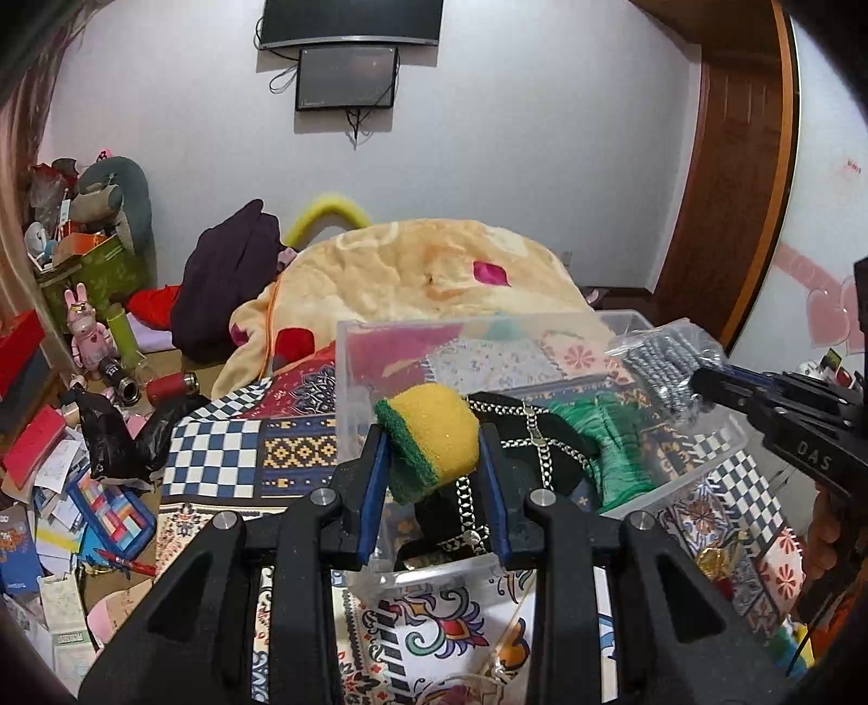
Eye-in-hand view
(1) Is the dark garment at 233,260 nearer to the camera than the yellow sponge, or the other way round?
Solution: Of the yellow sponge and the dark garment at 233,260, the lower depth value goes to the yellow sponge.
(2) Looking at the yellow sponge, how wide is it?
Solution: The estimated width of the yellow sponge is 29 mm.
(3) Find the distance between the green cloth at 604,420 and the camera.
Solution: The depth of the green cloth at 604,420 is 220 mm.
